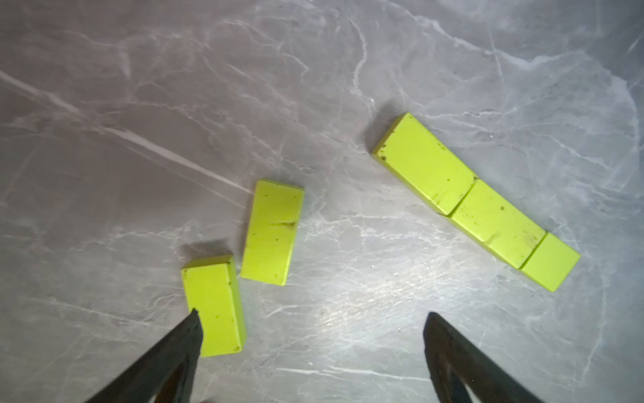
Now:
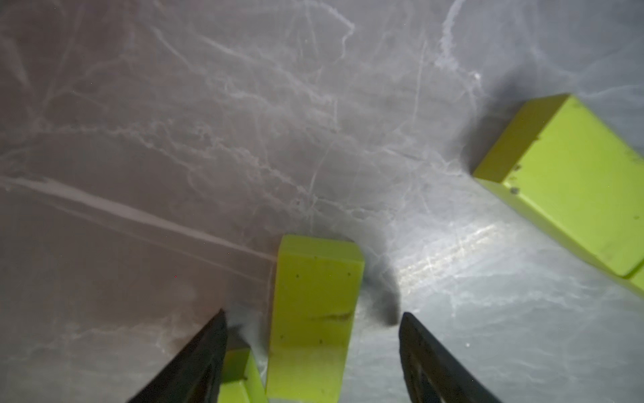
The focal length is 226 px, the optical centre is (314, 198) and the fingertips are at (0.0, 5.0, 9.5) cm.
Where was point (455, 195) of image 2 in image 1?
[362, 165]
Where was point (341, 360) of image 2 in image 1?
[287, 253]
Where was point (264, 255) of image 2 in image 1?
[248, 191]
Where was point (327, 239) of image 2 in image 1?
[287, 184]
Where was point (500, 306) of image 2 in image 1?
[391, 240]
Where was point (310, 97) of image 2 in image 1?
[283, 101]
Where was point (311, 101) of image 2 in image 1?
[283, 103]
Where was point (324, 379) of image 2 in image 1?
[276, 266]
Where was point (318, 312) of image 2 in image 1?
[276, 220]
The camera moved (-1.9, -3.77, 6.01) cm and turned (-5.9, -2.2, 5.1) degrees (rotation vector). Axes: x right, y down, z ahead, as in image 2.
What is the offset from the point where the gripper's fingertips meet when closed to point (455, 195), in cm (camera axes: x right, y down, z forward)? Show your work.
Match in image 1: (362, 165)
Lens distortion: small
With the camera's turn undone = (362, 165) rotated by (5.9, 2.2, -5.1) degrees = (368, 136)
Disparity in x = 368 - 455 = -87 px
Pixels from centre = 368 - 314 = 54 px
Depth = (focal length * move right - pixels from centre * move ahead) / disparity = (226 * (-1.9) - 54 * 6.01) / (-87) = (-429.4 - 324.54) / (-87) = -753.94 / (-87) = 8.7 cm
Right of the camera = (x - centre x) * depth / focal length = (455 - 314) * 8.7 / 226 = 5.4 cm
Down from the camera = (y - centre y) * depth / focal length = (195 - 198) * 8.7 / 226 = -0.1 cm
Offset = (right, down, depth) - fingertips = (5.4, -0.1, 8.7) - (0.0, 5.0, 9.5) = (5.4, -5.1, -0.8) cm
Would the fingertips close on that exact spot? no
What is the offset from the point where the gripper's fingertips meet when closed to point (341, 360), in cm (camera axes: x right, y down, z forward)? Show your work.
Match in image 1: (287, 253)
Lens distortion: small
With the camera's turn undone = (287, 253) rotated by (5.9, 2.2, -5.1) degrees = (300, 230)
Disparity in y = 230 - 360 = -130 px
Pixels from centre = 230 - 198 = 32 px
Depth = (focal length * move down - pixels from centre * move ahead) / disparity = (226 * (-3.77) - 32 * 6.01) / (-130) = (-852.02 - 192.32) / (-130) = -1044.34 / (-130) = 8.0 cm
Right of the camera ≈ 0.9 cm
Down from the camera ≈ 5.4 cm
Offset = (right, down, depth) - fingertips = (0.9, 5.4, 8.0) - (0.0, 5.0, 9.5) = (0.9, 0.4, -1.5) cm
Would the fingertips close on that exact spot? yes
